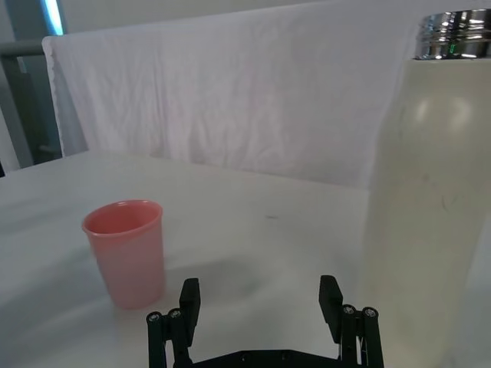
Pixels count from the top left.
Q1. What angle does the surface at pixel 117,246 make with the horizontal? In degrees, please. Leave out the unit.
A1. 81

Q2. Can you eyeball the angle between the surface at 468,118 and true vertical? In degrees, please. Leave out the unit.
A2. 12

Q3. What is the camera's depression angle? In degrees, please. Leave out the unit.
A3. 21

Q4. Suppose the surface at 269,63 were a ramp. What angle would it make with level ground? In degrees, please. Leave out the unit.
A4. 89

